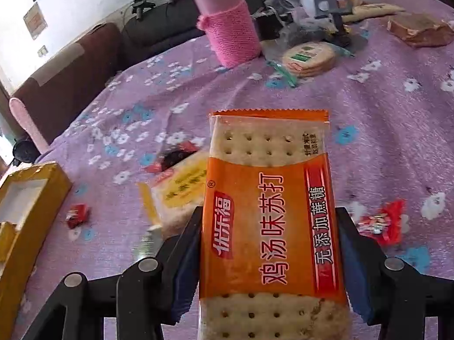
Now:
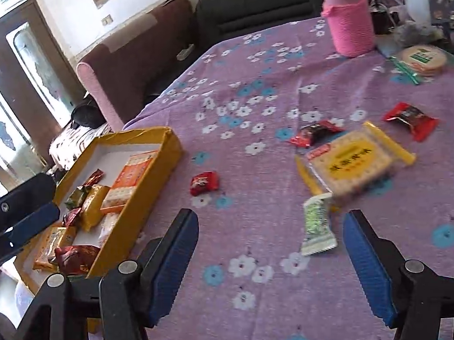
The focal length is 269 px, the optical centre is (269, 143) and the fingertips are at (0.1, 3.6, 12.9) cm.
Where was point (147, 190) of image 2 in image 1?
[34, 225]
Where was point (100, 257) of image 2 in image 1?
out of view
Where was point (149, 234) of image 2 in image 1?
[40, 267]
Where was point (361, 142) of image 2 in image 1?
[203, 163]
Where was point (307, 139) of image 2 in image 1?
[158, 164]
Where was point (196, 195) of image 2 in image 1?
[72, 228]
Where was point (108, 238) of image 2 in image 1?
[3, 273]
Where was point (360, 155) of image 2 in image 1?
[200, 178]
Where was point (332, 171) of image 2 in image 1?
[168, 198]
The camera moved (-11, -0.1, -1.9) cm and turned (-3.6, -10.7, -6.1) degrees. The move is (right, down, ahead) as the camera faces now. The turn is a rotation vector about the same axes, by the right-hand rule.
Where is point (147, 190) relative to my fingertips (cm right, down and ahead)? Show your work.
Same point in image 1: (34, 225)
Lens distortion: too large to triangulate
Depth ≈ 31.9 cm
Right of the camera ≈ -15.7 cm
Down from the camera ≈ 6.1 cm
Offset = (right, down, depth) - fingertips = (-15.7, 6.1, 31.9) - (0.1, 3.6, 12.9) = (-15.8, 2.5, 19.0) cm
Between the fingers? no
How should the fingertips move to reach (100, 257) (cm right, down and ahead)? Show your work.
Same point in image 1: out of view, so can't triangulate
Depth ≈ 23.4 cm
Right of the camera ≈ -18.6 cm
Down from the camera ≈ 12.6 cm
Offset = (right, down, depth) - fingertips = (-18.6, 12.6, 23.4) - (0.1, 3.6, 12.9) = (-18.7, 9.0, 10.5) cm
Between the fingers? no
